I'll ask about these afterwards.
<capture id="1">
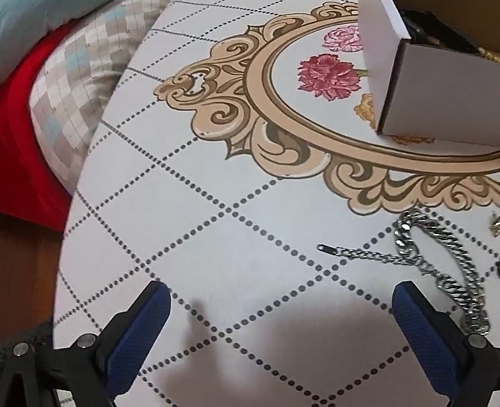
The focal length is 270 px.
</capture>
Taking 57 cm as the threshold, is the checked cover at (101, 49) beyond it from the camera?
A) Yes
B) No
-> B
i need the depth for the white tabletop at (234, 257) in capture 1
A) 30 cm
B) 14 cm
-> B
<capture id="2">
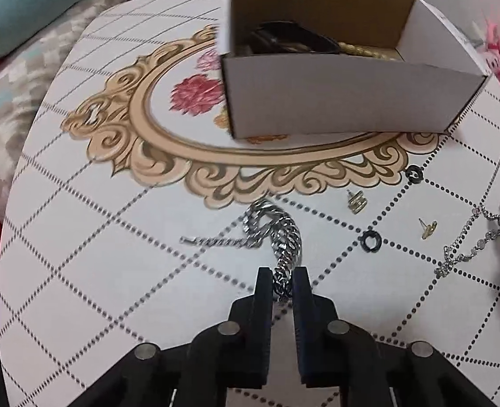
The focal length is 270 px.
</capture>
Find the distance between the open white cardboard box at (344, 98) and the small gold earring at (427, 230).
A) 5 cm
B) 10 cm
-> B
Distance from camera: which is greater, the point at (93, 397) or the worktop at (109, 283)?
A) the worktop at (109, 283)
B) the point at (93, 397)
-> A
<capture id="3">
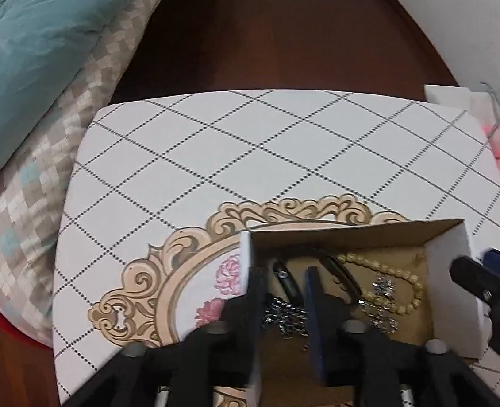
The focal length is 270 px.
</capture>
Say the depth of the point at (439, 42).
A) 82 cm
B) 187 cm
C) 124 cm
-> A
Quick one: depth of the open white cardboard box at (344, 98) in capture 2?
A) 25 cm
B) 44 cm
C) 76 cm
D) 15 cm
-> D
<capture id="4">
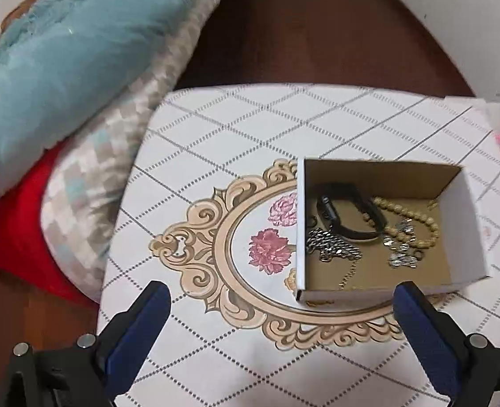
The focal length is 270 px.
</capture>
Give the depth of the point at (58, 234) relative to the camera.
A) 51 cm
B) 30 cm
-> B
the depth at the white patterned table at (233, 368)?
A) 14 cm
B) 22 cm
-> B
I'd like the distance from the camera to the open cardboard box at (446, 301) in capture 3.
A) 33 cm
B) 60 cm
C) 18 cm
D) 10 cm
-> C
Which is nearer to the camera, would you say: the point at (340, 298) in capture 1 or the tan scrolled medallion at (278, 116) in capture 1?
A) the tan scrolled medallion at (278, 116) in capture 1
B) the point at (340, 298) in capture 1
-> B
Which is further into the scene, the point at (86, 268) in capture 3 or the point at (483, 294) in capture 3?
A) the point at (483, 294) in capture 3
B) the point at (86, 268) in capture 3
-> B
